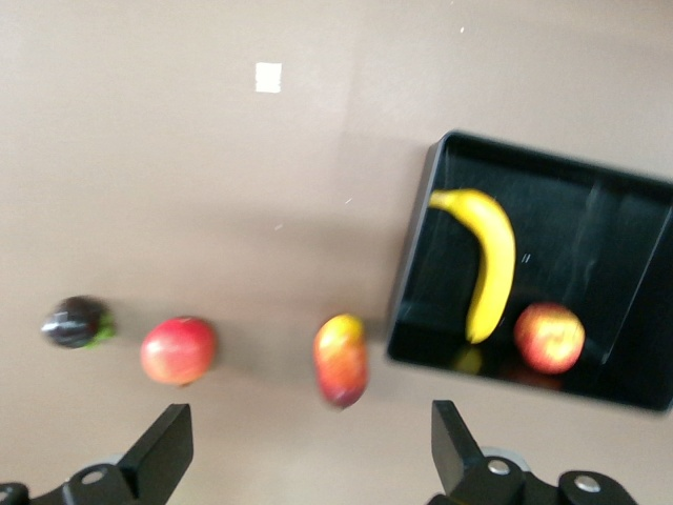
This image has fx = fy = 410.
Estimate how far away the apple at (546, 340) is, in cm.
48.7
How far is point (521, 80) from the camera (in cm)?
44.6
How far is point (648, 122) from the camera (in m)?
0.454
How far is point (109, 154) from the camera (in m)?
0.470
